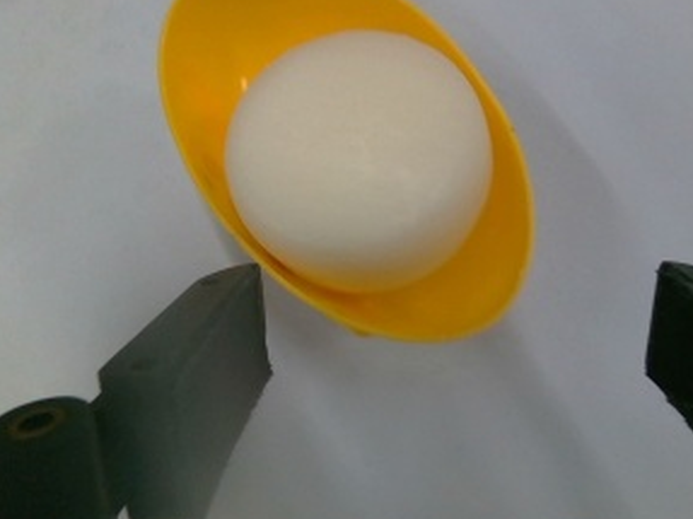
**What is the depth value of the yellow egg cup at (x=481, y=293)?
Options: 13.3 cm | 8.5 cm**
13.3 cm

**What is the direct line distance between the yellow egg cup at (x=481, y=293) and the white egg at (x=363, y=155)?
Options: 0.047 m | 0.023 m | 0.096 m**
0.047 m

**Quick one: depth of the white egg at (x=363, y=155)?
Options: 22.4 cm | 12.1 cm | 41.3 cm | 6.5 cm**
12.1 cm

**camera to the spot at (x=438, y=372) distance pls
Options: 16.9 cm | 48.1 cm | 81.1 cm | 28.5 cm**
16.9 cm

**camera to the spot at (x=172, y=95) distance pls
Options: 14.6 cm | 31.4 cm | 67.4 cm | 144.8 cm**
14.6 cm

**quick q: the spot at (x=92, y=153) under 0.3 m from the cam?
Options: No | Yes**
Yes

